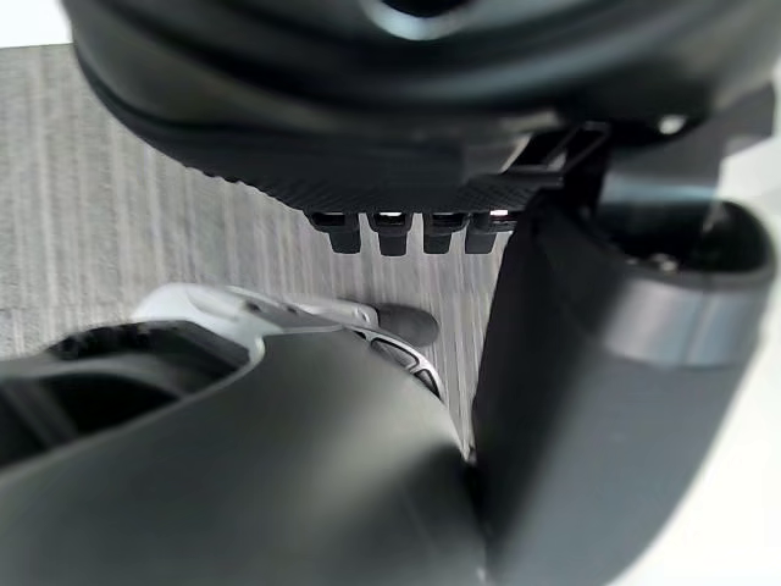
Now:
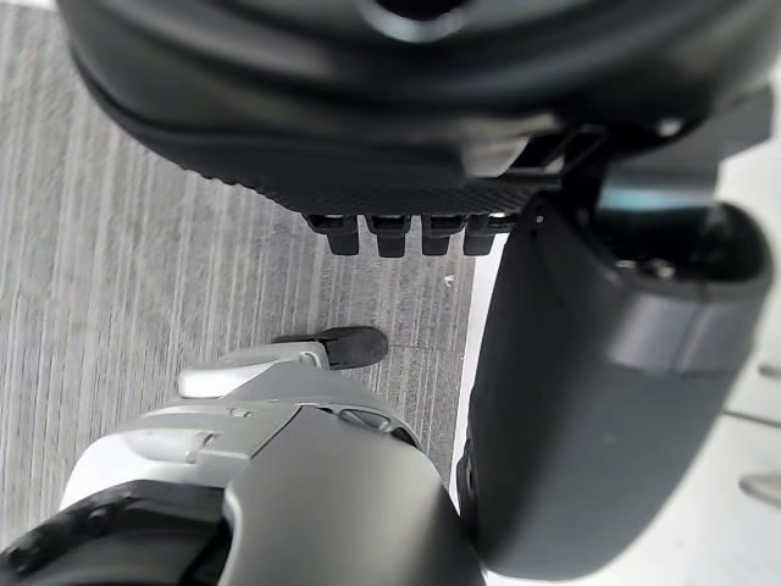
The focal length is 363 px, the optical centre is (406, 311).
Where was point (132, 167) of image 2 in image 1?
[183, 174]
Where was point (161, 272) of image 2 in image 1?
[224, 266]
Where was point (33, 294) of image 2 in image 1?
[115, 305]
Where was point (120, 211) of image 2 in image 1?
[179, 216]
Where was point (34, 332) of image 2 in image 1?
hidden
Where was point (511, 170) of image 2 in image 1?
on the gripper
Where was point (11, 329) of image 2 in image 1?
hidden
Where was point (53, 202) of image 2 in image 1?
[119, 217]
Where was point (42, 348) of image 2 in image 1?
hidden
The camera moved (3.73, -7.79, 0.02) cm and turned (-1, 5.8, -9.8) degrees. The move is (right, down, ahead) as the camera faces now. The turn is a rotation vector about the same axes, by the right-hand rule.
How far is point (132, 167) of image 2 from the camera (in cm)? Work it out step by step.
In image 1: (183, 174)
Lens distortion: small
Without the rotation = (183, 174) rotated by (1, -5.8, 9.8) degrees = (157, 115)
Disparity in y = 115 - 167 = -52 px
Pixels from centre = 115 - 311 = -196 px
Depth = (focal length * move down - pixels from centre * move ahead) / disparity = (363 * (-7.79) - (-196) * 0.02) / (-52) = (-2827.77 - (-3.92)) / (-52) = -2823.85 / (-52) = 54.3 cm
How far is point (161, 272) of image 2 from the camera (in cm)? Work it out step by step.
In image 1: (224, 266)
Lens distortion: small
Without the rotation = (224, 266) rotated by (1, -5.8, 9.8) degrees = (187, 221)
Disparity in y = 221 - 272 = -51 px
Pixels from centre = 221 - 311 = -90 px
Depth = (focal length * move down - pixels from centre * move ahead) / disparity = (363 * (-7.79) - (-90) * 0.02) / (-51) = (-2827.77 - (-1.8)) / (-51) = -2825.97 / (-51) = 55.4 cm
